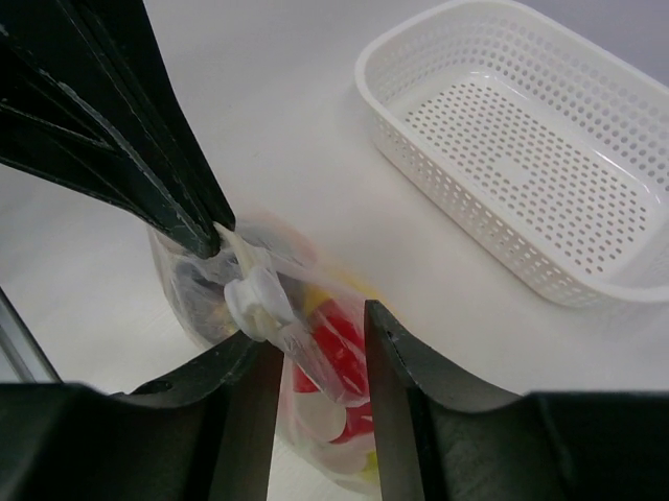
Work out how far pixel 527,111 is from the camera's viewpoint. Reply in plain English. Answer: From the viewpoint of this photo, pixel 527,111 is 48.3 cm away.
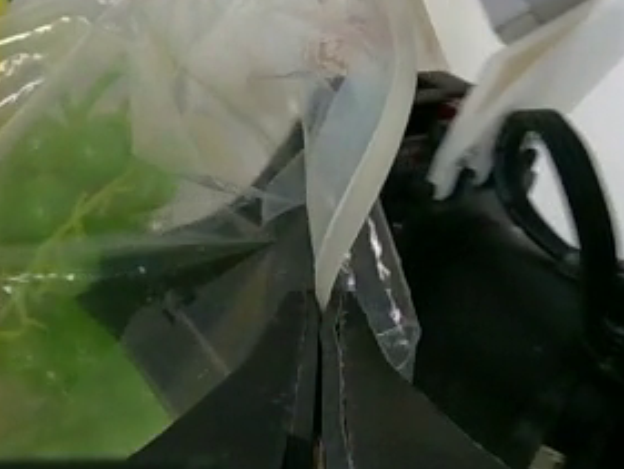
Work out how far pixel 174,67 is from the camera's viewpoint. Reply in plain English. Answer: From the viewpoint of this photo, pixel 174,67 is 29.5 cm away.
